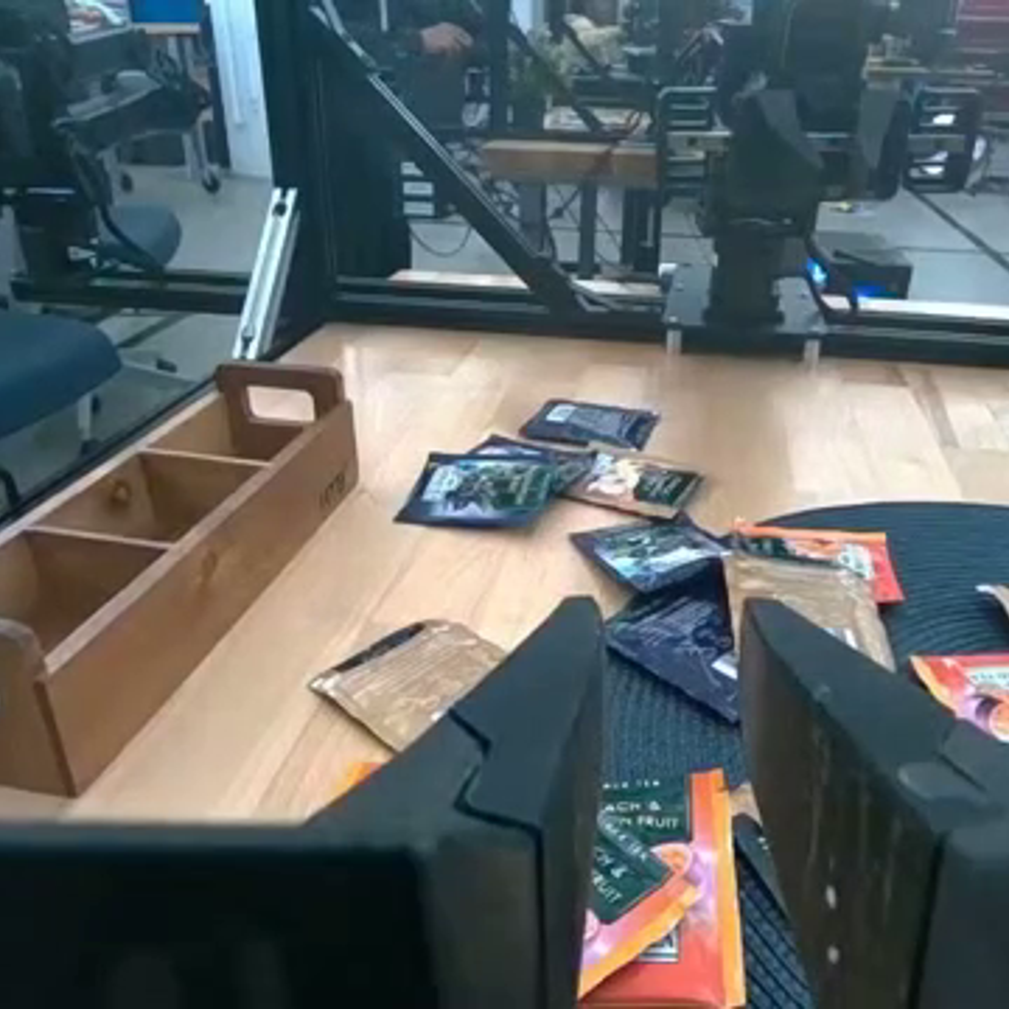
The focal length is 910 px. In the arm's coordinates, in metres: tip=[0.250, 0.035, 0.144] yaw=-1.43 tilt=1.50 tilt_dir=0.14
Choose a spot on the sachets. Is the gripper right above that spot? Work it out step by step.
Sachets: pixel (797, 573)
Going straight down, the gripper lands: below the picture
Offset right in the picture: about 0.092 m
Offset up in the picture: about 0.260 m
Picture right, in the arm's axes = (cos(yaw), sin(yaw)) = (cos(-1.43), sin(-1.43)) = (0.140, -0.990)
Picture up, in the arm's axes = (-sin(yaw), cos(yaw)) = (0.990, 0.140)
Move = offset right * picture right + offset up * picture up = 0.092 * (0.140, -0.990) + 0.260 * (0.990, 0.140) = (0.270, -0.055) m
Goal = tip + move = (0.250, 0.035) + (0.270, -0.055) = (0.520, -0.020) m
Distance to move = sqrt(0.270^2 + (-0.055)^2) = 0.276 m
Lined up (within 0.02 m)? 0.276 >= 0.02, so no
